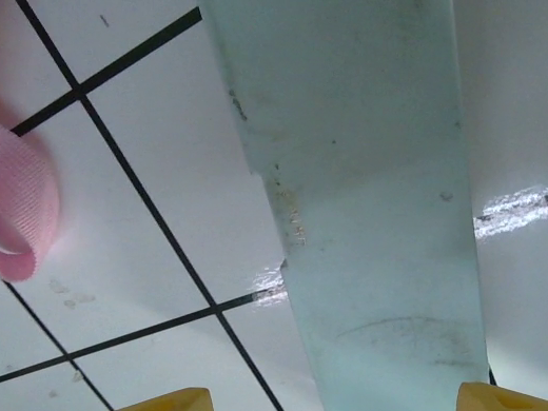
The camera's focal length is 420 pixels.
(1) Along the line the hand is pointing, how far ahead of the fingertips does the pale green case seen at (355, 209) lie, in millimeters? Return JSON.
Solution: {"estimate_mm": 54}
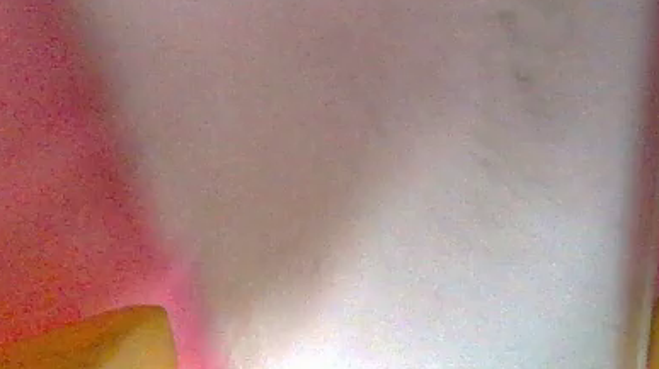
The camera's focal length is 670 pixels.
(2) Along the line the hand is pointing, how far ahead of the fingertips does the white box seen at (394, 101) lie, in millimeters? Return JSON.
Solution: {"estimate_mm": 24}
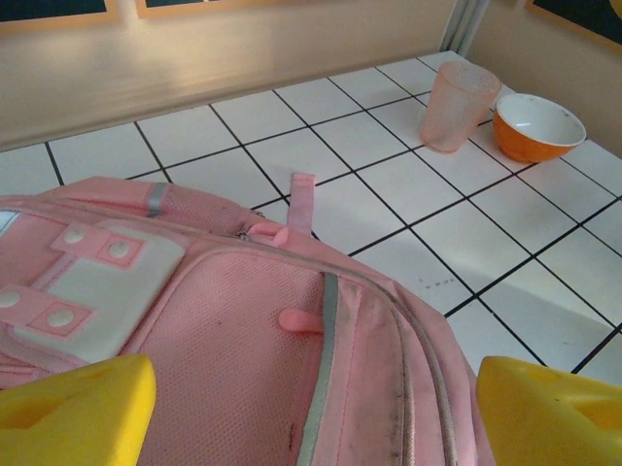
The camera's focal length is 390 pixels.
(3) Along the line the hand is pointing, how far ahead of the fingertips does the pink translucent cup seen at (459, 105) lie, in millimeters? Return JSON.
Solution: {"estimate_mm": 412}
